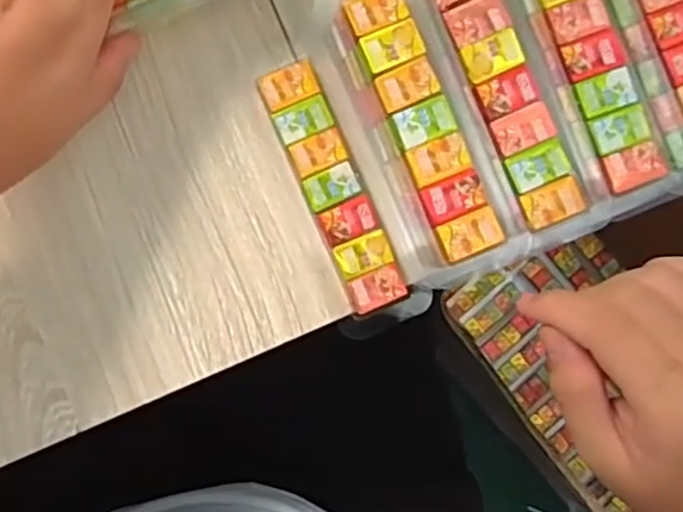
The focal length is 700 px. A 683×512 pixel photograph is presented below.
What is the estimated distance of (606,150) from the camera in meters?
0.31

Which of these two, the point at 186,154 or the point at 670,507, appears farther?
the point at 186,154

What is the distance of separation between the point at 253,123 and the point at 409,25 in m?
0.09

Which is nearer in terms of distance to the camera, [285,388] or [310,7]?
[310,7]

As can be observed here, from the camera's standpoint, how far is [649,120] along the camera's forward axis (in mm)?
317

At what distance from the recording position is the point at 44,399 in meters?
0.32

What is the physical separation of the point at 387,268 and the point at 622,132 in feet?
0.39

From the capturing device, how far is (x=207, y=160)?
0.33 metres

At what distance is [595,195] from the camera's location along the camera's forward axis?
1.028 feet

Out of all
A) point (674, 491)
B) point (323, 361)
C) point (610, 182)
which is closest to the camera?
point (674, 491)

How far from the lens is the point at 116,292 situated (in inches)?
12.87

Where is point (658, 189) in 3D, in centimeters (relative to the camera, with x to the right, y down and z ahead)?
(14.4, -3.0, 32.4)

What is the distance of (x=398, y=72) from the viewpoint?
0.979 feet

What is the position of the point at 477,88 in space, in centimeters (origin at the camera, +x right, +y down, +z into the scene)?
(5.8, -7.2, 30.4)

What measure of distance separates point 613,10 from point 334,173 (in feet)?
0.48

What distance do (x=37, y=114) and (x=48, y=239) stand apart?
7.7 cm

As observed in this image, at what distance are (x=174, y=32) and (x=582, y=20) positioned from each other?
185 millimetres

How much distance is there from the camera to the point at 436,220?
0.30 metres

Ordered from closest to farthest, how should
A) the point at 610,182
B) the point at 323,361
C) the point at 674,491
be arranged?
the point at 674,491
the point at 610,182
the point at 323,361

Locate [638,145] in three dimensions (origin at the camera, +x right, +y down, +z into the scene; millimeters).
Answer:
(129, -48, 310)

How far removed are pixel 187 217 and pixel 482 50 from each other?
0.15m

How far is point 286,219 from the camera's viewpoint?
33.6cm
